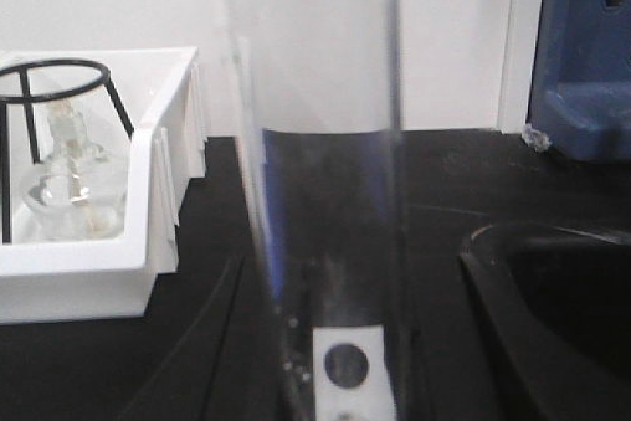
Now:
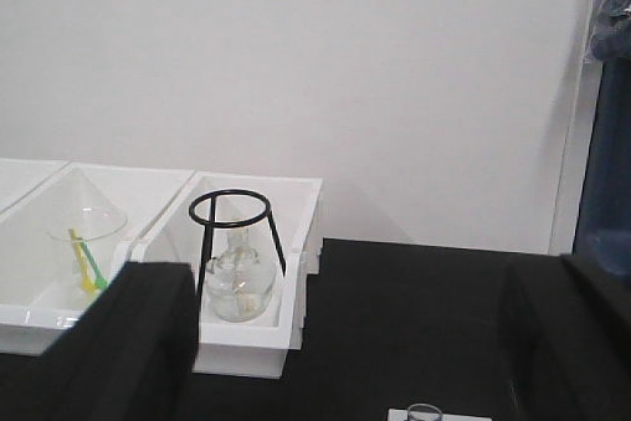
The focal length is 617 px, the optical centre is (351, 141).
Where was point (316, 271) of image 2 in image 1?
[200, 173]
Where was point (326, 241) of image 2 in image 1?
[213, 139]
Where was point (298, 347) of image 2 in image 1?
[171, 269]
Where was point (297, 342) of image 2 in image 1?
[167, 261]
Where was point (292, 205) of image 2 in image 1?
[157, 86]
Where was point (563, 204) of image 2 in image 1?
[513, 59]
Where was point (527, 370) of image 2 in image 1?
on the gripper
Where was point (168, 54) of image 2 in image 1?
out of view
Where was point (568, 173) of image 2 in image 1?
[518, 16]
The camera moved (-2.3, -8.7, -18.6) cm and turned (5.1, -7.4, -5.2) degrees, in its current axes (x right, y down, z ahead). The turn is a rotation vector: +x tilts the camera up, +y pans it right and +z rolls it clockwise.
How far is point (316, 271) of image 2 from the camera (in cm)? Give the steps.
Match in image 1: (200, 173)
Lens distortion: small
With the camera's turn undone = (200, 173) rotated by (-5.1, 7.4, 5.2) degrees = (277, 217)
Disparity in y = 217 - 271 = -54 px
Pixels from centre = 217 - 141 = 76 px
Depth = (focal length · move down - pixels from centre · move ahead) / disparity = (617 · (-8.7) - 76 · (-18.6)) / (-54) = (-5367.9 - (-1413.6)) / (-54) = -3954.3 / (-54) = 73.2 cm
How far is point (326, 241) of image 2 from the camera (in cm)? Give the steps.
Match in image 1: (213, 139)
Lens distortion: small
With the camera's turn undone = (213, 139) rotated by (-5.1, 7.4, 5.2) degrees = (293, 185)
Disparity in y = 185 - 241 = -56 px
Pixels from centre = 185 - 141 = 44 px
Depth = (focal length · move down - pixels from centre · move ahead) / disparity = (617 · (-8.7) - 44 · (-18.6)) / (-56) = (-5367.9 - (-818.4)) / (-56) = -4549.5 / (-56) = 81.2 cm
